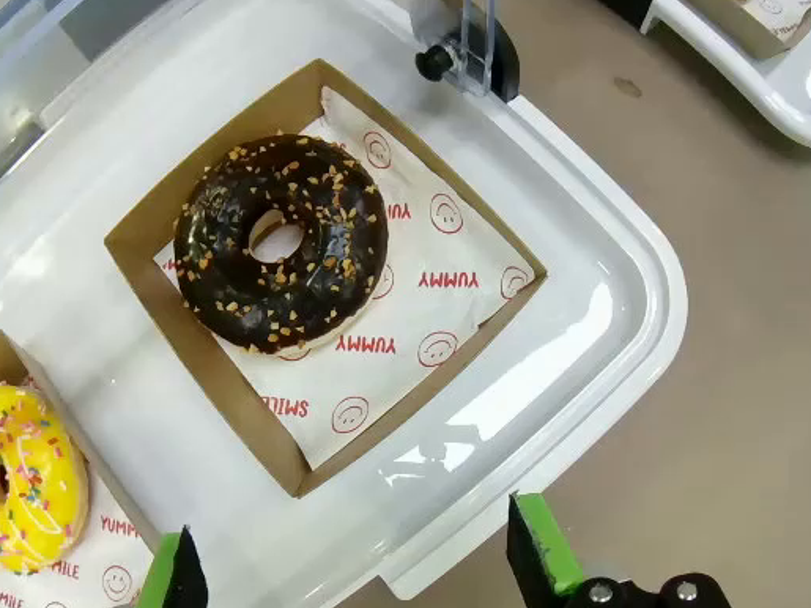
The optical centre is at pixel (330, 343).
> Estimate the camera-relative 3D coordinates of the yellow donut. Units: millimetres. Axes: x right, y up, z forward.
-149, -40, 230
